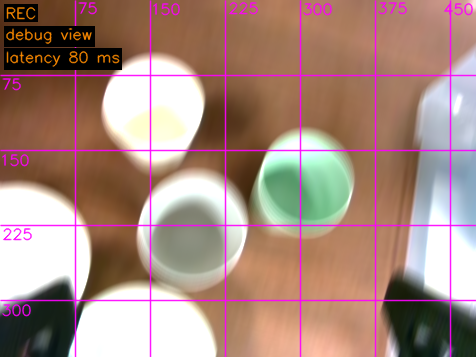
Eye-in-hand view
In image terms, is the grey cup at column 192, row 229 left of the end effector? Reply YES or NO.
YES

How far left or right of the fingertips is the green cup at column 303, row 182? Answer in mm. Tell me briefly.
I'd say 69 mm to the right.

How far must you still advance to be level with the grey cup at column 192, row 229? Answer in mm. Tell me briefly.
Around 185 mm forward.

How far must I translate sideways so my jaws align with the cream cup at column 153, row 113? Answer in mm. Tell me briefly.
Looks like 81 mm to the left.

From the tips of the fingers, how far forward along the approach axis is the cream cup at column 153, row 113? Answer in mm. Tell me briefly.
246 mm from the fingertips.

